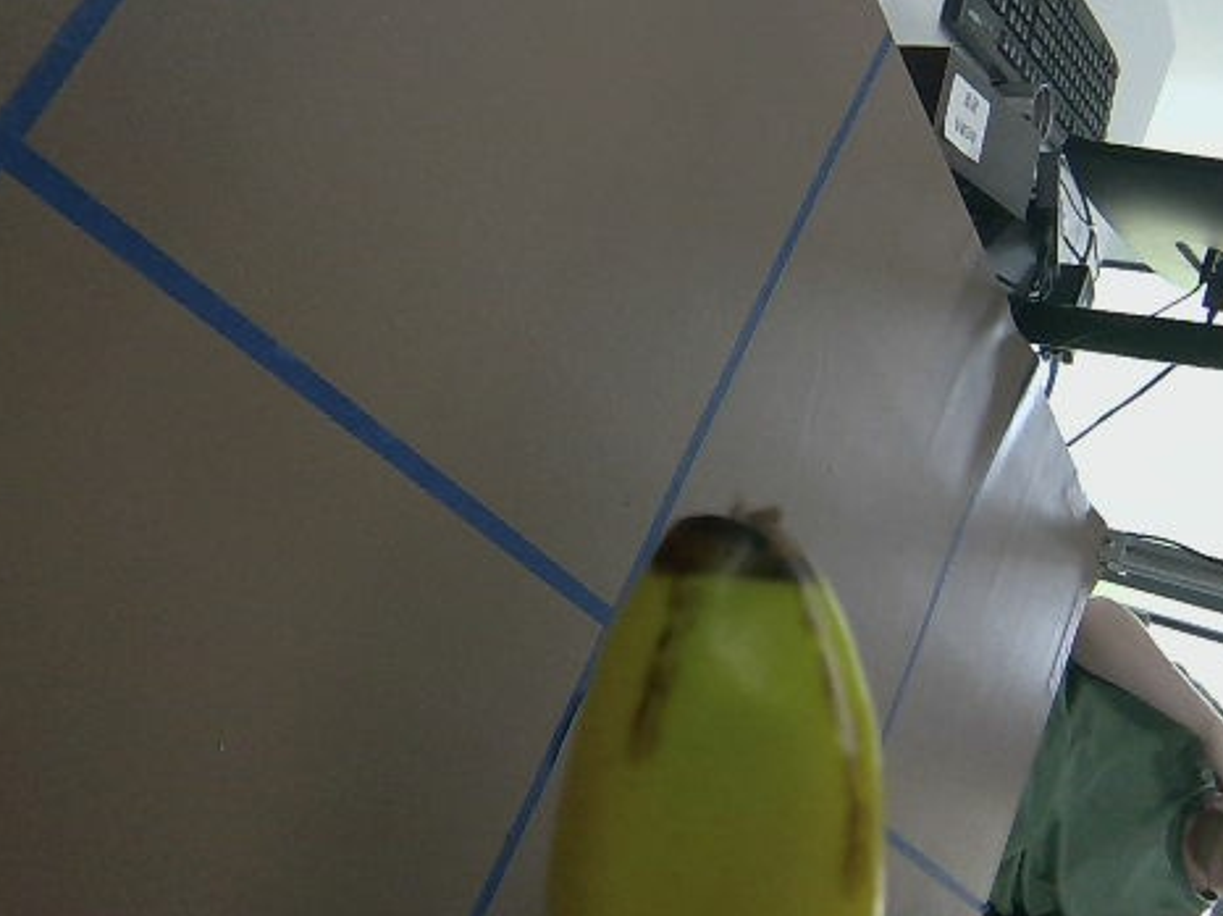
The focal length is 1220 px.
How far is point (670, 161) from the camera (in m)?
0.598
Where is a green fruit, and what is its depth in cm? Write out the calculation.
Position in the image: (723, 786)
Opposite edges: (581, 717), (872, 717)
Size in the image = 872 - 581 = 291 px
True size ≈ 3.2 cm
Distance from the camera = focal length · true size / size in the image = 1220 · 3.2 / 291 = 13.4 cm
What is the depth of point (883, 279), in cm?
79.8
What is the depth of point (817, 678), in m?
0.132
